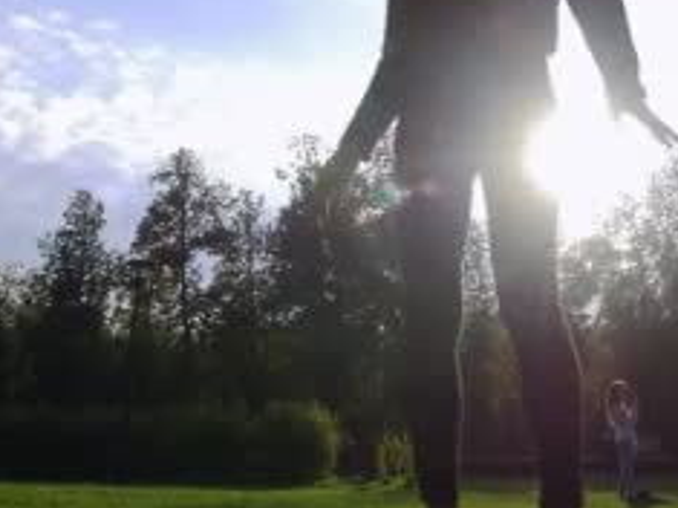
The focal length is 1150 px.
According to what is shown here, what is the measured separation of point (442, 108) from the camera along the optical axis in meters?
4.32

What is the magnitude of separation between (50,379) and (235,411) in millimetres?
34732

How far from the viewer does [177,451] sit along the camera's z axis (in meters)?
42.7

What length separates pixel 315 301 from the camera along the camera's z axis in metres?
69.7

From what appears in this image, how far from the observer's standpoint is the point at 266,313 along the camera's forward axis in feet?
235

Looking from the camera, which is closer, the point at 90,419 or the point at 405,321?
the point at 405,321

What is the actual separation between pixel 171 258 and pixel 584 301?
89.4ft

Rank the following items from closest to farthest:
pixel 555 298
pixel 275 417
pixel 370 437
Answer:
pixel 555 298, pixel 275 417, pixel 370 437

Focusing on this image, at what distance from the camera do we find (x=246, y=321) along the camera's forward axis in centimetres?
7268

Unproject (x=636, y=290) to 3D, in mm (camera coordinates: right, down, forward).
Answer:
(18899, 2313, 72052)

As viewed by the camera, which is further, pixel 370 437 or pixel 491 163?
pixel 370 437

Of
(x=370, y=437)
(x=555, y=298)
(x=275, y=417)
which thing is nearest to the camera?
(x=555, y=298)

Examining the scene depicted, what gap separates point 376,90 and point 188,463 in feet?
128

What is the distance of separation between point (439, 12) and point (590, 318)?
71612mm

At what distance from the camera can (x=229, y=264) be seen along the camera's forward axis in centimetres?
7591

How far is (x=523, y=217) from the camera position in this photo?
4165mm

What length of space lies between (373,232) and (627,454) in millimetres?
44731

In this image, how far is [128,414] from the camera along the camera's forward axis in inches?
1742

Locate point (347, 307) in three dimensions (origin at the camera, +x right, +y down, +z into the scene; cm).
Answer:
(60, 312, 6890)

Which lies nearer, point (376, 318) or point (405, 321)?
point (405, 321)

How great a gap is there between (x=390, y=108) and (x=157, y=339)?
246 feet

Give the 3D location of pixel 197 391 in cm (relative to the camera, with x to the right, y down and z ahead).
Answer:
(-842, 822, 7166)

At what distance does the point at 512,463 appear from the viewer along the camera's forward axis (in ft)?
185
